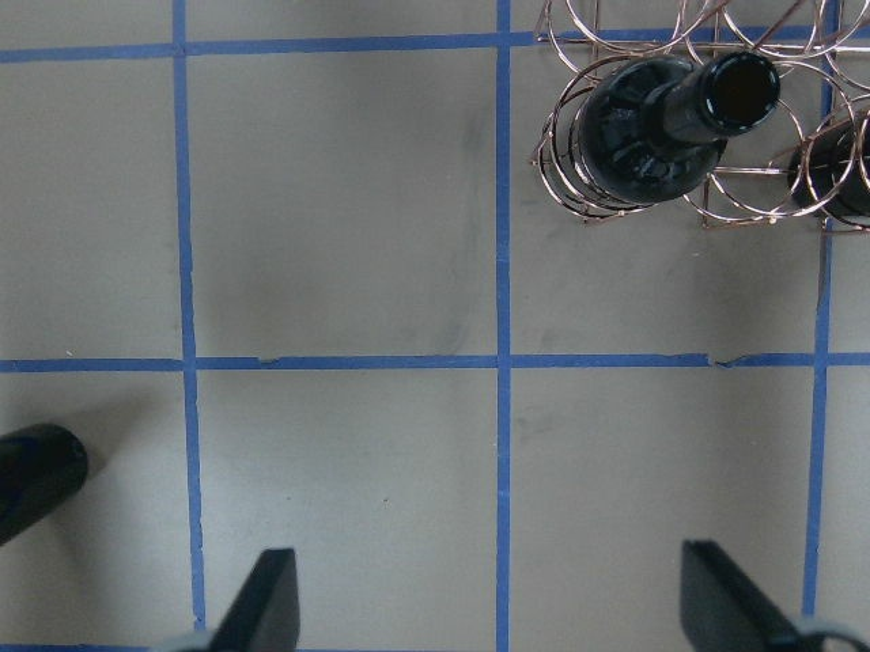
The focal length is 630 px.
**Where's the bottle near (659, 121) relative to the claw, left or right?**
Right

**At what distance from the camera does the bottle near (659, 121) appear?**
0.266 m

